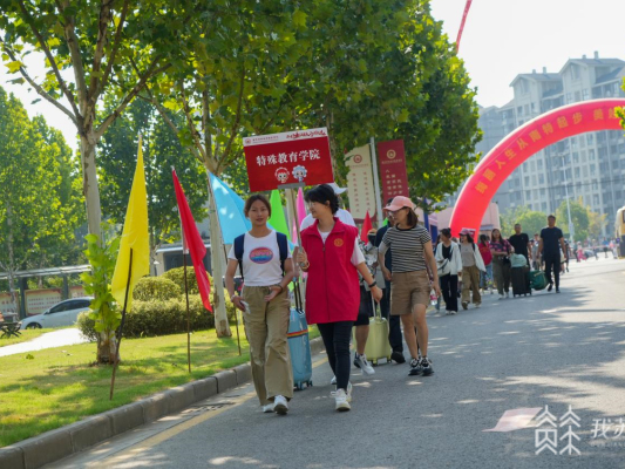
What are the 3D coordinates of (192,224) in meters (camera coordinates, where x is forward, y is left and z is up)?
(12.64, 1.52, 0.13)

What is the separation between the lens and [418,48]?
27.4 metres

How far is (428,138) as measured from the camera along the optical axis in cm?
3326

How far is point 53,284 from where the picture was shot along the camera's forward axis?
221 feet

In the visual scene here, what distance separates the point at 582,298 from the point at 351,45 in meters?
7.67

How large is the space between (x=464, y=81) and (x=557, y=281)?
1915 cm

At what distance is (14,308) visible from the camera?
48500 mm

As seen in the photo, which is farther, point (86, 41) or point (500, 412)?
point (86, 41)

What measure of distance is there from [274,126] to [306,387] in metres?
12.9

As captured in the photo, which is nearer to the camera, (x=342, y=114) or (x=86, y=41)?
(x=86, y=41)

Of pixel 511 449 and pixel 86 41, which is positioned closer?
pixel 511 449

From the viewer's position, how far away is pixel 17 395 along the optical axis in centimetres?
1046

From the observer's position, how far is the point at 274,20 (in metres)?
13.6

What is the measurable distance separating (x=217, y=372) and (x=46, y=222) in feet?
160

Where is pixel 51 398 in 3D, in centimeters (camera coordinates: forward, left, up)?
(1014, 266, -166)

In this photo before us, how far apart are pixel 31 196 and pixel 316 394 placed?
162 feet

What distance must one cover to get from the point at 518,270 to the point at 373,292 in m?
16.6

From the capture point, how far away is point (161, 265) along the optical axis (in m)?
62.3

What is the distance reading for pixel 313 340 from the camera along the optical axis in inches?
628

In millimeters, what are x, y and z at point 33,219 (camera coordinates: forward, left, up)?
(56834, 15875, 834)

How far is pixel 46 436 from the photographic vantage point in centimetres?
744

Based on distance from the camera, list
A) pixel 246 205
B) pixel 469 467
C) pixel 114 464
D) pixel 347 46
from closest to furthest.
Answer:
pixel 469 467 → pixel 114 464 → pixel 246 205 → pixel 347 46

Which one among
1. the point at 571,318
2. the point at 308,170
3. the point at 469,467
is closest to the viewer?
the point at 469,467
